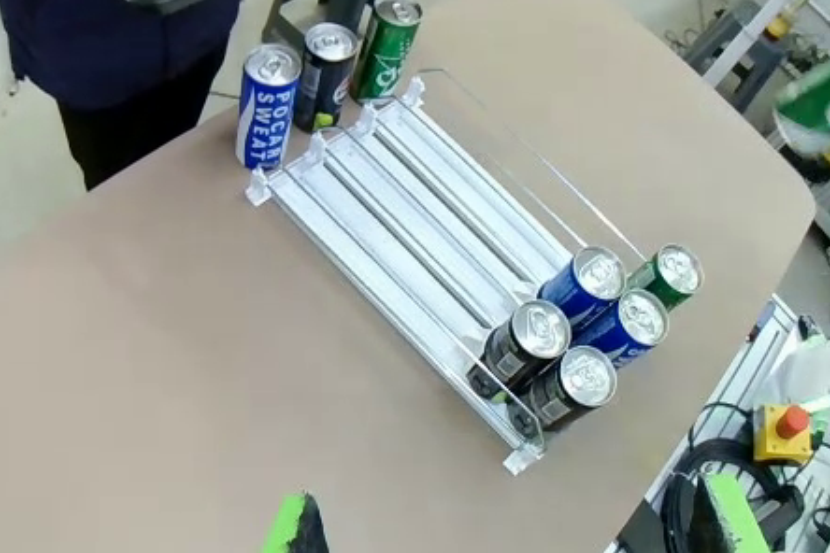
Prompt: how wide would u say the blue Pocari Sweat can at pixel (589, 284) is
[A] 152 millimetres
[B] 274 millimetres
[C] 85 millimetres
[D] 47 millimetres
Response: D

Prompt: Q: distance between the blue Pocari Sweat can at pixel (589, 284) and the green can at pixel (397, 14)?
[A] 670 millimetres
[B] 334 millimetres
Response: B

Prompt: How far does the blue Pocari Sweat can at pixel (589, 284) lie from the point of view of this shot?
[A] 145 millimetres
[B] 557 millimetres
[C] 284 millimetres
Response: B

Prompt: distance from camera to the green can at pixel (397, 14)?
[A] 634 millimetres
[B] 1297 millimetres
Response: A

